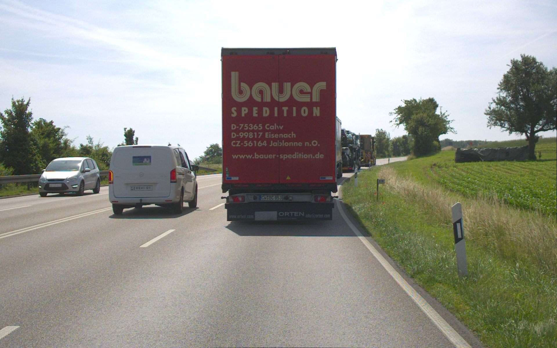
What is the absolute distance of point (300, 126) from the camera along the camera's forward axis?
2154 cm

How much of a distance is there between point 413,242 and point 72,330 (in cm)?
844

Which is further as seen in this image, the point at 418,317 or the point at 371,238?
the point at 371,238

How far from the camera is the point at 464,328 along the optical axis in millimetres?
8922

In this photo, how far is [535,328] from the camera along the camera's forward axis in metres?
8.23

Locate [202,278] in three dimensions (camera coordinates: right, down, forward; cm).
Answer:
(-93, 136, 1253)

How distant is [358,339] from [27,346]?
8.98ft

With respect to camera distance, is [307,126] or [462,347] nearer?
[462,347]

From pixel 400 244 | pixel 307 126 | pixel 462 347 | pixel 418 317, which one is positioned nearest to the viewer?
pixel 462 347

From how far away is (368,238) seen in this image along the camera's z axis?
18.8 metres

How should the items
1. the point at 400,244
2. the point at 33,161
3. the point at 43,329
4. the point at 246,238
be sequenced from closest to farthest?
the point at 43,329 → the point at 400,244 → the point at 246,238 → the point at 33,161

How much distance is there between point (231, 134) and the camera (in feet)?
70.9

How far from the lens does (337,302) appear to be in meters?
10.5

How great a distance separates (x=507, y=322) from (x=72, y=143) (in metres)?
54.5

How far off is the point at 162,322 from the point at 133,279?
3.26 metres

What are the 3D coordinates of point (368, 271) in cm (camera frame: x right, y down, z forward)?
(124, 135, 1336)

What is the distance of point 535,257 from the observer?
1419cm

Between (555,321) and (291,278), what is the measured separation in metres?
4.39

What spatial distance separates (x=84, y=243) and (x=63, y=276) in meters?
4.93

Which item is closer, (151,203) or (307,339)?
(307,339)

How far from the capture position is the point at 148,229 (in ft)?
69.1

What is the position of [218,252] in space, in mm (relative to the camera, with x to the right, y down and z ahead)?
(-936, 1304, 15882)

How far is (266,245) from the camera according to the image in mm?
17269
